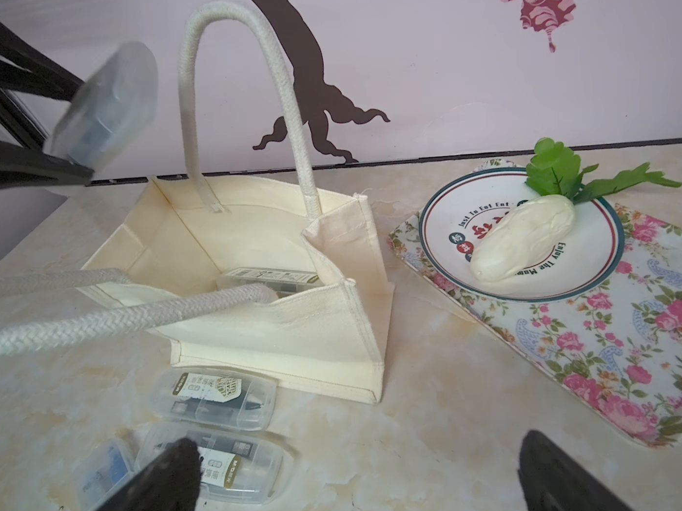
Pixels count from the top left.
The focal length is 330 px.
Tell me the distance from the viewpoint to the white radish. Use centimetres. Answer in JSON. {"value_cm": 31.3}
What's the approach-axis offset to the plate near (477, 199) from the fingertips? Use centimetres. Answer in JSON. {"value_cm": 34.9}
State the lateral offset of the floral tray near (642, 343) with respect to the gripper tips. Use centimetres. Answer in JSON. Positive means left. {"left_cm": -24.0}
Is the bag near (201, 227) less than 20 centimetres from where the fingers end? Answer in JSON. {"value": false}
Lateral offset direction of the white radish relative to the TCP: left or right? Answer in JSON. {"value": "right"}
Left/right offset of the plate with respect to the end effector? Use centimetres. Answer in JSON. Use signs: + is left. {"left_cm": -14.6}
